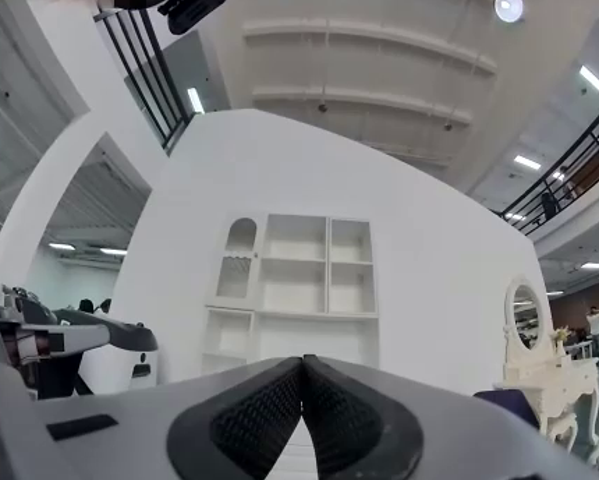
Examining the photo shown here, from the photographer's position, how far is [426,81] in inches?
146.27

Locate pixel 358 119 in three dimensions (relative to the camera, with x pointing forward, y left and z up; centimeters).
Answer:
(466.9, -142.4, 295.8)

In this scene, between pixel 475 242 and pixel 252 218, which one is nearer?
pixel 252 218

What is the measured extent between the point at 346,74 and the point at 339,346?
515.8 cm

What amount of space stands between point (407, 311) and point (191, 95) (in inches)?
207.77

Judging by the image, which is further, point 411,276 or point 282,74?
point 282,74

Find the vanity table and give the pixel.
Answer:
[546, 376]

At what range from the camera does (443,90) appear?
12.354ft

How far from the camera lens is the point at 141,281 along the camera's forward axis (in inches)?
54.36

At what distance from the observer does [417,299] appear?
4.284 ft

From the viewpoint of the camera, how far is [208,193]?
1734 millimetres

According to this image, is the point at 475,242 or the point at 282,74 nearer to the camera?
the point at 475,242

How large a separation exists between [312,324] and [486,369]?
4.428ft

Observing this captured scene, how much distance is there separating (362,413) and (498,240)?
235.5 centimetres

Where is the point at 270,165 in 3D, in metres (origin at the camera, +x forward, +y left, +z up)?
(1.870, 0.262, 0.685)

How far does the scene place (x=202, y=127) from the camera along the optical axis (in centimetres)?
223.2

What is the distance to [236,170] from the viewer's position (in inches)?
72.73

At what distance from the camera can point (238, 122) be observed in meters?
2.24
